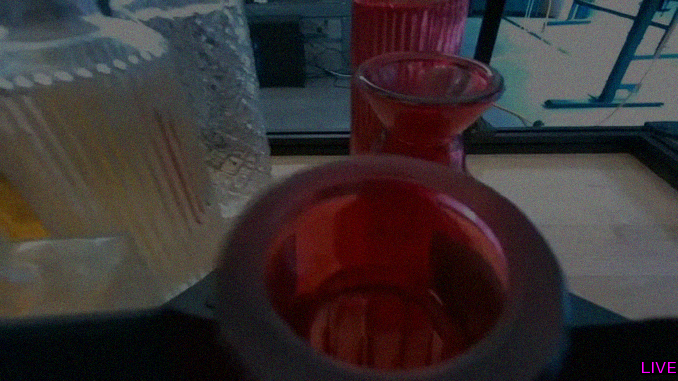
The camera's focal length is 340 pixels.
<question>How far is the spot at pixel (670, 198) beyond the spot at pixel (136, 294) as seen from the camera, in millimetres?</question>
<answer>182</answer>
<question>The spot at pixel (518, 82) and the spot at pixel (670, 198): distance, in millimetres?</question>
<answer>2890</answer>
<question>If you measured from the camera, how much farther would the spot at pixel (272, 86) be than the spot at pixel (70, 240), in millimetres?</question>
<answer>2700</answer>
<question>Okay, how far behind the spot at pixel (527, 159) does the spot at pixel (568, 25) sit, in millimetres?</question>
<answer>3665</answer>
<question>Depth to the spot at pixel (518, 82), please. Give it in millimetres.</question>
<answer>2764</answer>
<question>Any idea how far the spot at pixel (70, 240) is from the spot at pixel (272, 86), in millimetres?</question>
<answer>2870</answer>
